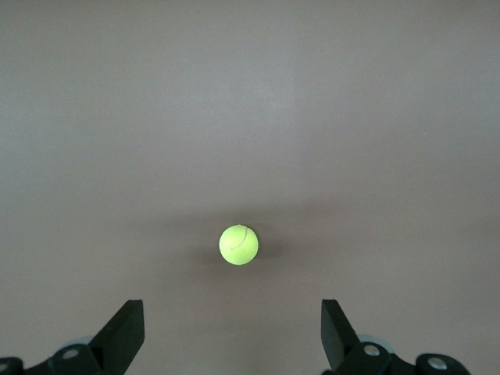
Query: What's the remaining forward stroke to the tennis ball at <238, 244>, in cm? Leave out the unit.
Result: 34.4
